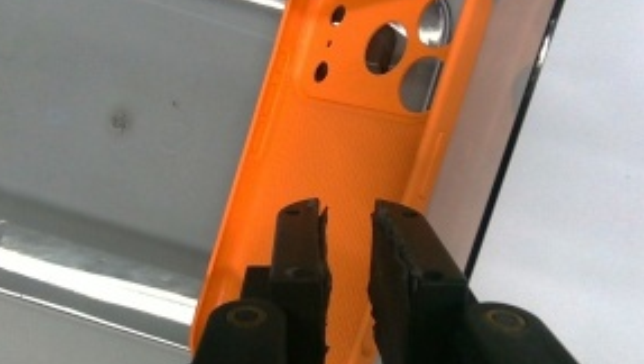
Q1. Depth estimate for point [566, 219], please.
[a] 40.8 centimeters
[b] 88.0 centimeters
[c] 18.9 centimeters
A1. [c]

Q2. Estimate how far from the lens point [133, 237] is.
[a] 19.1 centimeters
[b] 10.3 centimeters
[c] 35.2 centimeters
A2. [a]

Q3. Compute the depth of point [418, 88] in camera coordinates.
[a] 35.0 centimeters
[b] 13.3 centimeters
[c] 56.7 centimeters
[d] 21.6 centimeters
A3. [b]

